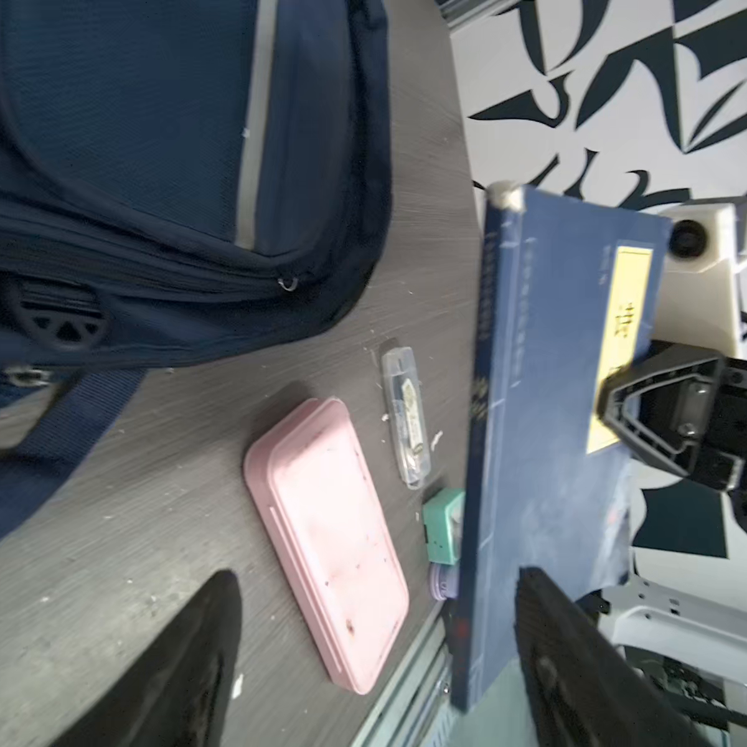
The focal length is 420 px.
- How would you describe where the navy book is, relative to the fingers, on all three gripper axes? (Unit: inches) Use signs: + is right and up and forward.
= (2.9, 2.0, 3.6)
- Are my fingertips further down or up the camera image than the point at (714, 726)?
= up
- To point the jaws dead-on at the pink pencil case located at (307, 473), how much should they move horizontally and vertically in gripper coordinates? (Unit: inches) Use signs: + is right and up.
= (-1.6, -3.9)
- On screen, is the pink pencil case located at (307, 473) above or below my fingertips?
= above
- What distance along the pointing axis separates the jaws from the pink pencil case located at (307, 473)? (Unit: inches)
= 6.1
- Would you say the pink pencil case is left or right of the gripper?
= left
